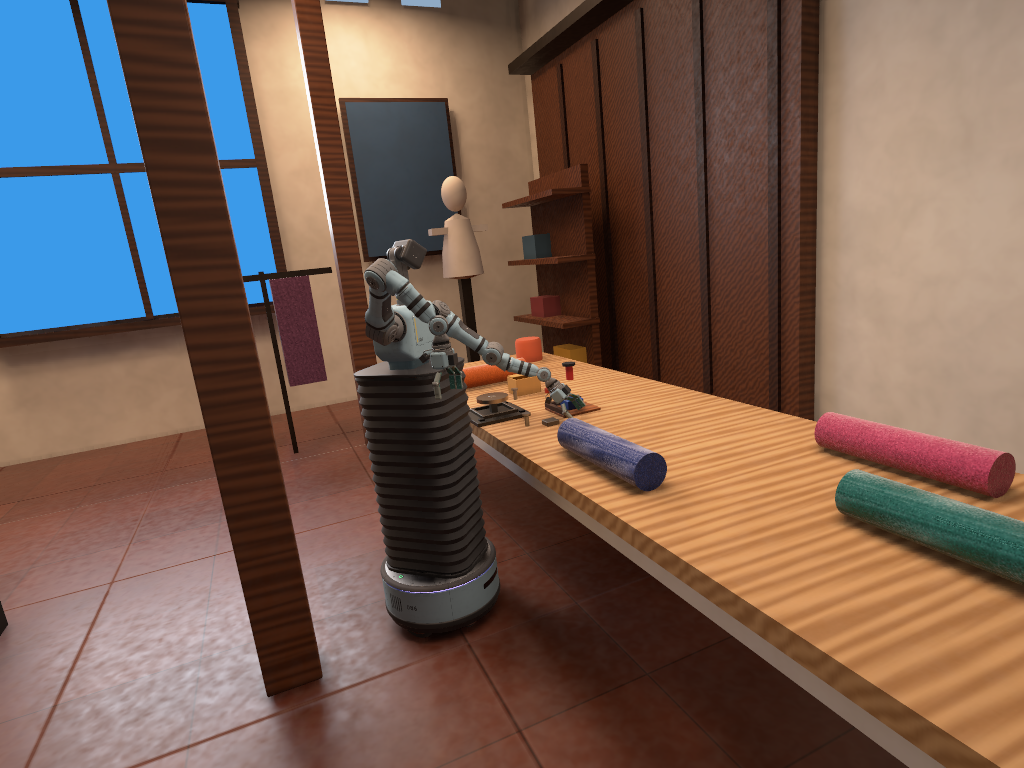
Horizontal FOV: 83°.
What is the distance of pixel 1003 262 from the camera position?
2897 millimetres

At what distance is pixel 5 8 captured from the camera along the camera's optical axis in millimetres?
4909

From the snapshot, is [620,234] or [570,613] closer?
[570,613]

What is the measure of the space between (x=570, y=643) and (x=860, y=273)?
2884 millimetres

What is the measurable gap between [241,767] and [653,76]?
5123 mm

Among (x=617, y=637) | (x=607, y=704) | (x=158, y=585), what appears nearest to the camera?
(x=607, y=704)

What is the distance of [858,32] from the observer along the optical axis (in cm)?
333.6

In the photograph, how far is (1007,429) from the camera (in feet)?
9.89

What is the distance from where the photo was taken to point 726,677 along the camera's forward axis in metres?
2.01

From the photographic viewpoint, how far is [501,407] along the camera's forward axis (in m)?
2.80

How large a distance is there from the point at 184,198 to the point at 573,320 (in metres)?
4.09

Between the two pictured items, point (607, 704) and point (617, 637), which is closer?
point (607, 704)

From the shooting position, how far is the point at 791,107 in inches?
143.55

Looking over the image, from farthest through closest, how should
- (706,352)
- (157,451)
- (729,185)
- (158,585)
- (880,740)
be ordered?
(157,451) → (706,352) → (729,185) → (158,585) → (880,740)

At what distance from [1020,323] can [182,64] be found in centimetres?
373.6

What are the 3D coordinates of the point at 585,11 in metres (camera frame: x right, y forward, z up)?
(0.642, 5.081, 3.254)

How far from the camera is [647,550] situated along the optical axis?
1.50 meters

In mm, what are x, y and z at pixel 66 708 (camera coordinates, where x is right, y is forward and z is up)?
(-1683, 2197, -1226)

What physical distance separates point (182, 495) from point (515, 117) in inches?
215.56

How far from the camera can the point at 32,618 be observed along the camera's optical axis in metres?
2.85

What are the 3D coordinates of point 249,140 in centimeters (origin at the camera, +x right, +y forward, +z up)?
(-261.1, 578.5, 242.2)

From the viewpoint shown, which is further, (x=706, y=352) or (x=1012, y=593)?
(x=706, y=352)

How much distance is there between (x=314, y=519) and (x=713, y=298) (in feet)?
10.95
